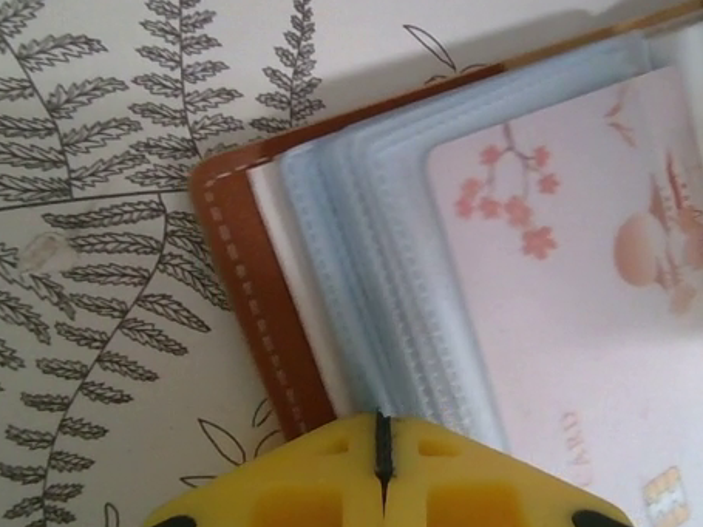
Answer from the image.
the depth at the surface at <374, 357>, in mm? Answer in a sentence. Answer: From the viewpoint of this photo, the surface at <374, 357> is 92 millimetres away.
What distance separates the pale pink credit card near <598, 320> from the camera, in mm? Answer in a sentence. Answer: From the viewpoint of this photo, the pale pink credit card near <598, 320> is 99 millimetres away.
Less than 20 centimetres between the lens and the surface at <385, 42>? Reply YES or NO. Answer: YES.
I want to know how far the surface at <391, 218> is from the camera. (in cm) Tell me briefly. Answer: The depth of the surface at <391, 218> is 8.5 centimetres.
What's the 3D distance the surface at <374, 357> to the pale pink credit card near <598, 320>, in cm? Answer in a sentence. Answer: Going straight from the surface at <374, 357> to the pale pink credit card near <598, 320> covers 3.8 centimetres.
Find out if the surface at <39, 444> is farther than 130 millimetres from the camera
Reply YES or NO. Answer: NO.
